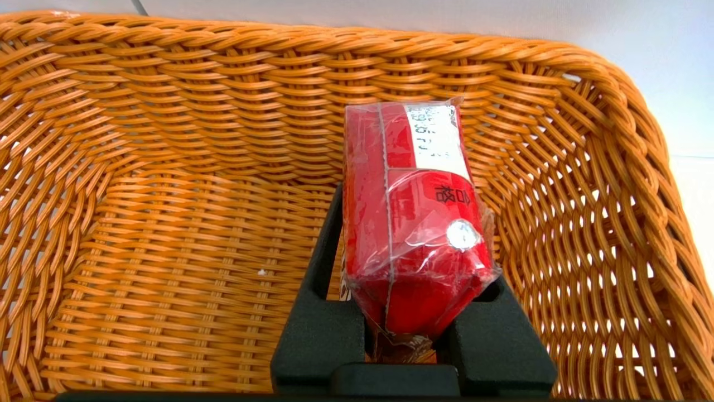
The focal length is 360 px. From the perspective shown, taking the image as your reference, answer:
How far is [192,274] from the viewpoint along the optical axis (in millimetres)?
210

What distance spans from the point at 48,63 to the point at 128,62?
0.044 metres

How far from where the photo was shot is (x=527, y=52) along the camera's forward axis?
16.8cm

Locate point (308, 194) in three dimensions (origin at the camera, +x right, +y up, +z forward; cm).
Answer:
(-3.4, 0.7, 23.9)

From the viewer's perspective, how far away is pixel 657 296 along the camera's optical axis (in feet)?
0.429

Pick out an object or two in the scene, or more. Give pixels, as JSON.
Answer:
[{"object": "red carton", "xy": [415, 223]}]

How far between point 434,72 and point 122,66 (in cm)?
16.1

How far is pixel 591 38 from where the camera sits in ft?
0.603

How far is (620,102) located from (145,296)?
0.258m

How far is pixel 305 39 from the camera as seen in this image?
16.6cm

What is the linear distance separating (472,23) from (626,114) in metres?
0.084

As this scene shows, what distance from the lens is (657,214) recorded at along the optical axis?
13.6cm

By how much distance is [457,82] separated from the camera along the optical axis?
18.3 cm

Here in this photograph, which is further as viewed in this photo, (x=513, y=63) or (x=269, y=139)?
(x=269, y=139)

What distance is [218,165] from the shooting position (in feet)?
0.781

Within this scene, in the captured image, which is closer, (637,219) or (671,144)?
(637,219)

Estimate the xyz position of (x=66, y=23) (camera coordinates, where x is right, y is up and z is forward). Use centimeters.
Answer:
(-14.2, 8.8, 17.4)

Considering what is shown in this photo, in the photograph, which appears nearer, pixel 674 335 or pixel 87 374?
pixel 674 335
